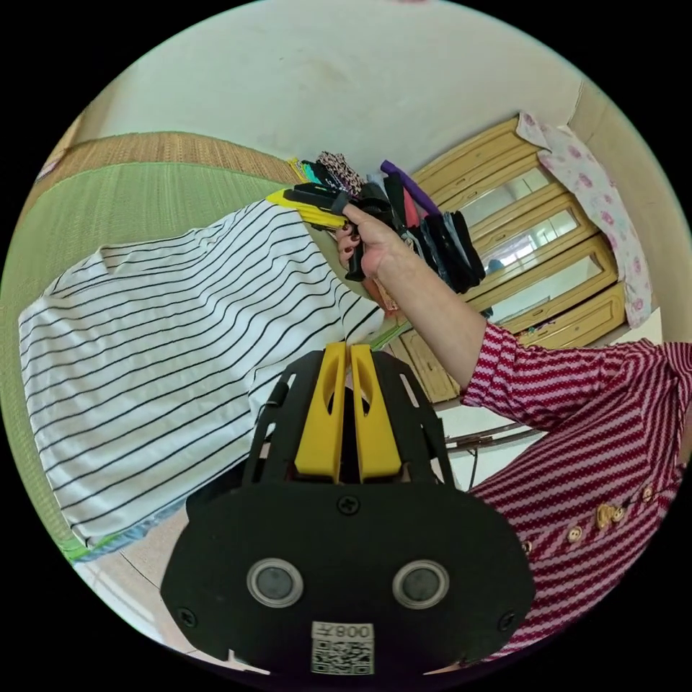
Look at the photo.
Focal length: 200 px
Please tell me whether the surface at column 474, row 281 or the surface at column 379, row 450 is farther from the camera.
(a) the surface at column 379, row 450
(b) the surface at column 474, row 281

(b)

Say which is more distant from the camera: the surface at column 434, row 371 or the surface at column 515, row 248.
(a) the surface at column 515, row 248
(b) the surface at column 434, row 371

(b)

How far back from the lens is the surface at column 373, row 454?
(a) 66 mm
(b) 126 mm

(a)

